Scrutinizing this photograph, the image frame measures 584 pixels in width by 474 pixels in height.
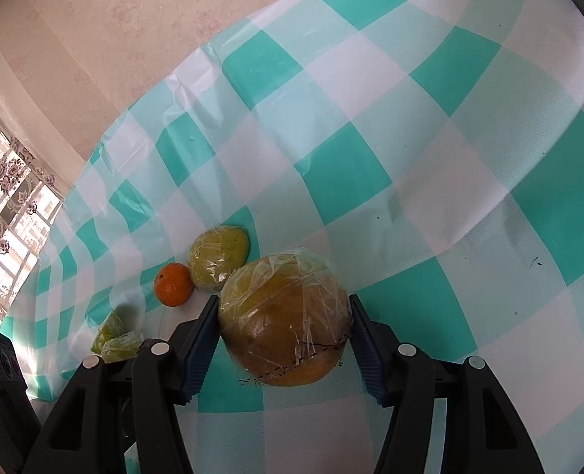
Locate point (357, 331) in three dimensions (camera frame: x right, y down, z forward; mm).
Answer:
(27, 39, 95)

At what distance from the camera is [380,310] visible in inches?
4.67

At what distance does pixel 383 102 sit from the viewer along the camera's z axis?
0.478 ft

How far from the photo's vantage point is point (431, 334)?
97 mm

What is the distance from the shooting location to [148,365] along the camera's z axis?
0.203 feet

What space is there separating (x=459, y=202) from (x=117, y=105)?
39.80 inches

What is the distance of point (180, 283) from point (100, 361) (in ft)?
0.477

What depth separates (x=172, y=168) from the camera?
227 mm

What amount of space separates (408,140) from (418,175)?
27 mm

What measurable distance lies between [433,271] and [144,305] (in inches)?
11.37

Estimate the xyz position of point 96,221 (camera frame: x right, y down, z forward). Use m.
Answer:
(-0.273, -0.022, 0.270)

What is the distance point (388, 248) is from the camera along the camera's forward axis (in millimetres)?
138

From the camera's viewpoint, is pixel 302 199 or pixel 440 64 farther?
pixel 302 199

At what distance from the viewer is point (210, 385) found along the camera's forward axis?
14.0 cm

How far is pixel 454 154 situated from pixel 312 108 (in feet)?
0.361

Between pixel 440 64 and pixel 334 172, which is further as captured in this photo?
pixel 334 172

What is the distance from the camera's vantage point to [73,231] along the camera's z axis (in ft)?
0.920

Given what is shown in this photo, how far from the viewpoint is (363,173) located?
16.1 cm

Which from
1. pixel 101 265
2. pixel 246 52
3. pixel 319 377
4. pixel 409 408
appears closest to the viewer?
pixel 409 408

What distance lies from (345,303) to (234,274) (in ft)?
0.169

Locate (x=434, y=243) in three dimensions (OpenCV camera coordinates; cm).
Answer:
(7.8, 0.4, 12.1)

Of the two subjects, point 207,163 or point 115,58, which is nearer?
point 207,163

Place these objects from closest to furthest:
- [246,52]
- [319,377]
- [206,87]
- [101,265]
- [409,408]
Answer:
[409,408]
[319,377]
[246,52]
[206,87]
[101,265]
